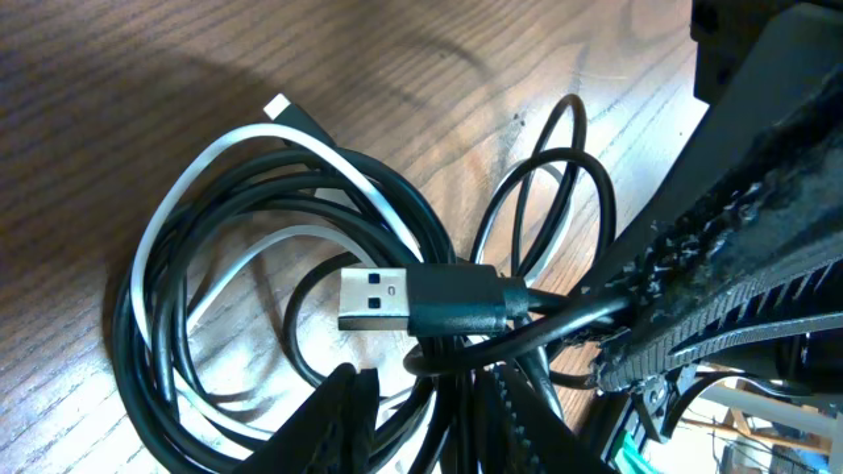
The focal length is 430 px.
**Question:** What move in the plane normal to the approach direction makes the tool tip face the black USB plug @ [431, 300] head-on? Give it in inches. Use signs: + is right and down.
**Answer:** [+0.1, -0.9]

